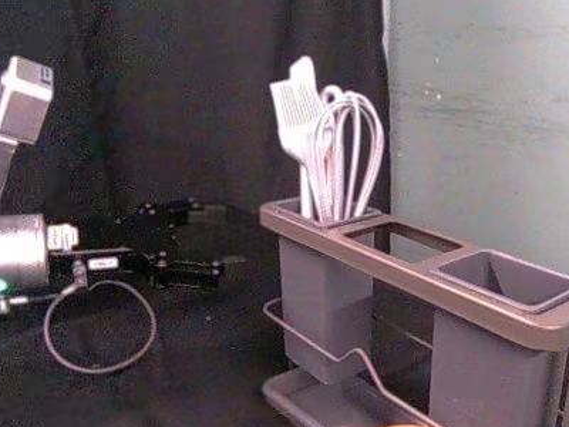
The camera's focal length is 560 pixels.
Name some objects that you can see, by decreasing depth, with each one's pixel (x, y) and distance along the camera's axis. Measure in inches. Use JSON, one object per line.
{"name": "white spatula", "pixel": [302, 71], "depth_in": 15.7}
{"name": "white spatula", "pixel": [299, 107], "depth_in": 14.5}

